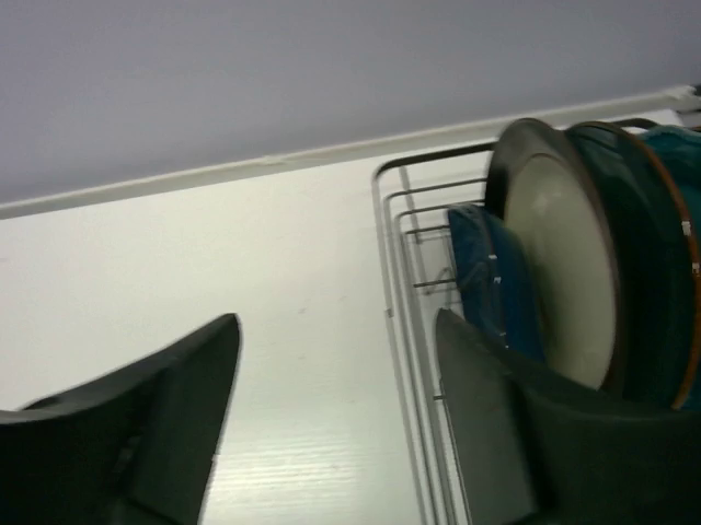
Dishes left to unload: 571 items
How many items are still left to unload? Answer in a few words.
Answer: 571 items
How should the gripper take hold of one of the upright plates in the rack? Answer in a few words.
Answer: Gently pinch its rim
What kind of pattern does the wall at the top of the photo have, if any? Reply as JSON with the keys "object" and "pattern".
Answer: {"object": "wall", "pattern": "plain"}
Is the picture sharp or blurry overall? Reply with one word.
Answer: Blurry
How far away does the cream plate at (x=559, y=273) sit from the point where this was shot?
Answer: 11.8 in
